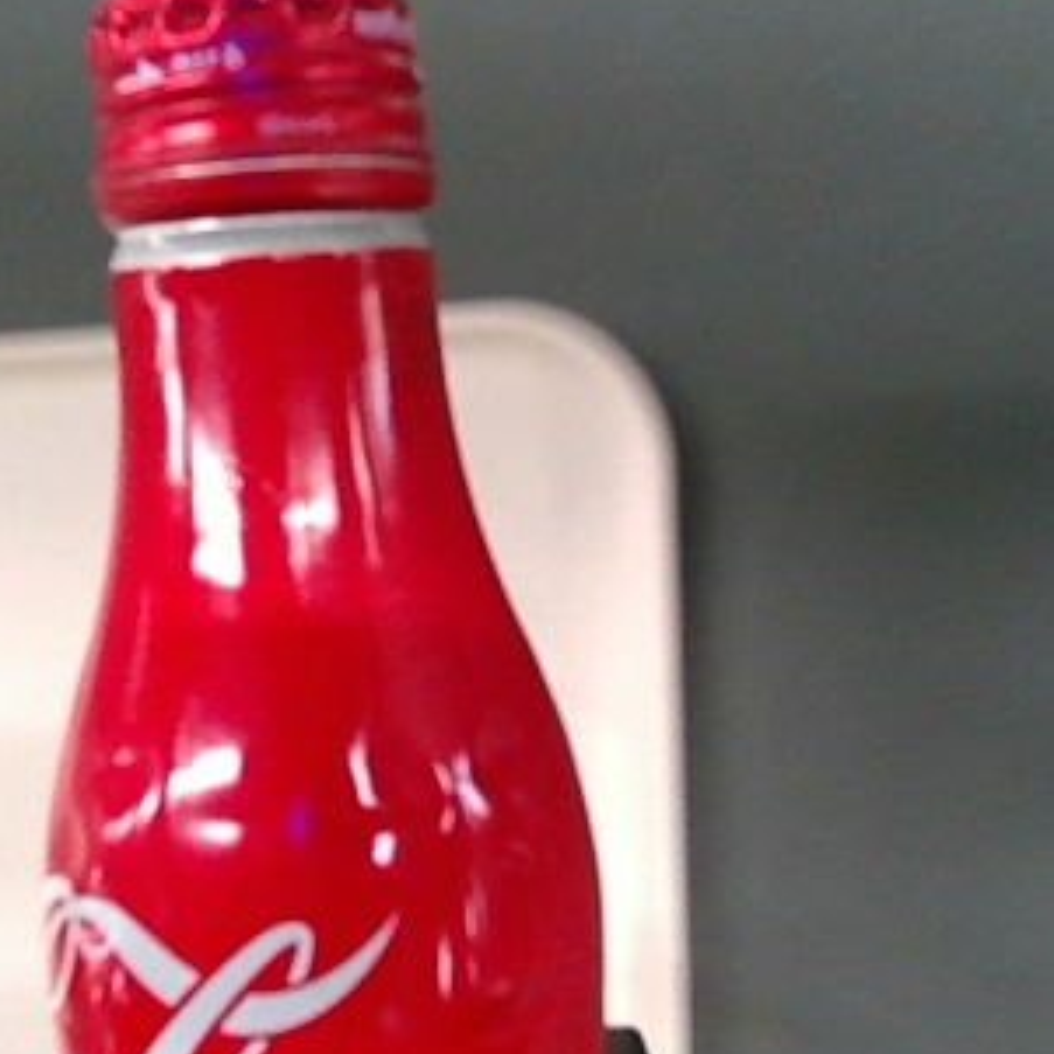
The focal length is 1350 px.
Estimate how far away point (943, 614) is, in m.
0.272
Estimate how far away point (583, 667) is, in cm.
28.1
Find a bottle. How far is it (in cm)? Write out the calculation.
Position in the image: (327, 926)
Endpoints: (75, 714), (555, 714)
Size in pixels = 555 - 75 = 480 px
Actual size ≈ 3.7 cm
Distance from the camera = focal length · actual size / size in pixels = 1350 · 3.7 / 480 = 10.4 cm
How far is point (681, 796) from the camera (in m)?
0.280
